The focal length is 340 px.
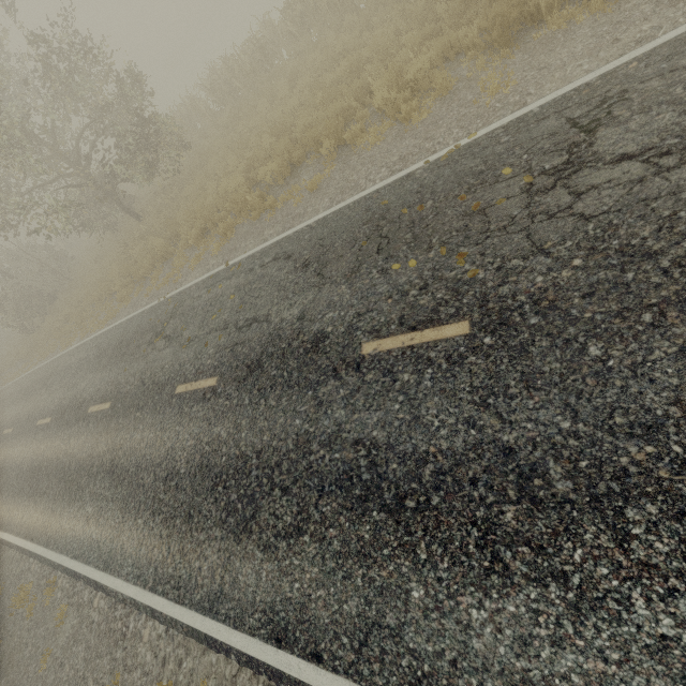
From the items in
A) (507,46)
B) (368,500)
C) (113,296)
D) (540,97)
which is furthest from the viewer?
(113,296)

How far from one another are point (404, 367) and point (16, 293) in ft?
91.5

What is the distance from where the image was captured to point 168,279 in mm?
12258

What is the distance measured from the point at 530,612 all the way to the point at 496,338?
8.02 ft

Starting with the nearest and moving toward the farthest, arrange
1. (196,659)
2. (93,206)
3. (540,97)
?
(196,659)
(540,97)
(93,206)

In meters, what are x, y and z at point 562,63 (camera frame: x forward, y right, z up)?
(5.39, 3.45, 4.39)

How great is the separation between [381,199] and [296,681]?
22.7ft

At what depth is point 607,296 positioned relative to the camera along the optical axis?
10.8ft

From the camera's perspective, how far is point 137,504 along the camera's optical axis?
6719mm

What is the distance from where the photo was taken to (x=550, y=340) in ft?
11.3

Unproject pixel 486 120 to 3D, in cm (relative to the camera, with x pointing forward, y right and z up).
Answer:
(582, 243, 377)

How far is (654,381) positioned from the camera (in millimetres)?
2834

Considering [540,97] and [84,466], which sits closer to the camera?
[540,97]

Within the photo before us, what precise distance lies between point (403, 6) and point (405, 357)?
1068 cm

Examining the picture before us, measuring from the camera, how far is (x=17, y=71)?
1630 cm

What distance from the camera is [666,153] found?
141 inches

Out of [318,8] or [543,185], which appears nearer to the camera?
[543,185]

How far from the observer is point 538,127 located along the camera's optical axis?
4.86m

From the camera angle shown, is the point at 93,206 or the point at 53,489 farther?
the point at 93,206

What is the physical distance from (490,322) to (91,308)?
20.0m

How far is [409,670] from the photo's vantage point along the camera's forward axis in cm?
305

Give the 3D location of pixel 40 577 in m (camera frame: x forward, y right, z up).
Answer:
(8.26, -7.29, -5.64)

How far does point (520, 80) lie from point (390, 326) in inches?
193
